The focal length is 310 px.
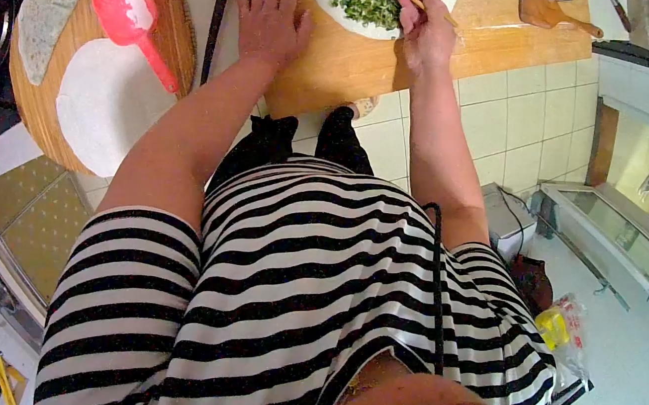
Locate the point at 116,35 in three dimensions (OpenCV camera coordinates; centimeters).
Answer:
(-32.8, -24.9, 34.2)

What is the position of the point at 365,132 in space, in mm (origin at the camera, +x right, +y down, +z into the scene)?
(141, -240, 1026)

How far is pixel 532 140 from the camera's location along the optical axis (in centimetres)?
140.1

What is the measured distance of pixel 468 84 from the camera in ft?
3.91

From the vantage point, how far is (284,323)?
0.525 feet

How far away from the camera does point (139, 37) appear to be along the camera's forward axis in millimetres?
355

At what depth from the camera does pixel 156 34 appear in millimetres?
360

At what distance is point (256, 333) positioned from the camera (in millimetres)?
150

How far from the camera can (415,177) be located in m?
0.41

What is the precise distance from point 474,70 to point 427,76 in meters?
0.17

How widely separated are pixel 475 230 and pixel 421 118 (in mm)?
168

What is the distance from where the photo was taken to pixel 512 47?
1.414 feet

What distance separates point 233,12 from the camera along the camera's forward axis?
0.37 m

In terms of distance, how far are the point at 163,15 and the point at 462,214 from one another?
517 millimetres

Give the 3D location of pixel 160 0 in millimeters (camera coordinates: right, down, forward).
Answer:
(-251, -297, 339)

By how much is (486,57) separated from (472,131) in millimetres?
989

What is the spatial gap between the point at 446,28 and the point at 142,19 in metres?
0.45
